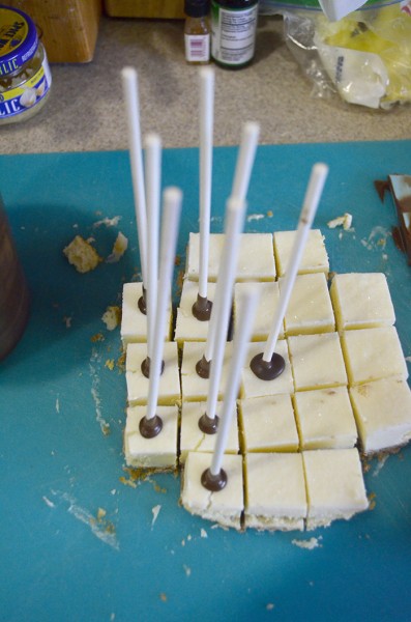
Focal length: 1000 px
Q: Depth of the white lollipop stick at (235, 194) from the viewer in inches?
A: Looks like 17.9 inches.
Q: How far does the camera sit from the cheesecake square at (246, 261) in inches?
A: Approximately 22.5 inches.
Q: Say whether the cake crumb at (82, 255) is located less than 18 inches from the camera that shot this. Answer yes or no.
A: No
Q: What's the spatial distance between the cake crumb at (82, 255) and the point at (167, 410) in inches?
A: About 4.7 inches apart.
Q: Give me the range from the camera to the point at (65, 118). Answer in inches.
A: I'd say 26.0 inches.
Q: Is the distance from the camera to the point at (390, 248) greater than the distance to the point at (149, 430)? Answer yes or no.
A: Yes
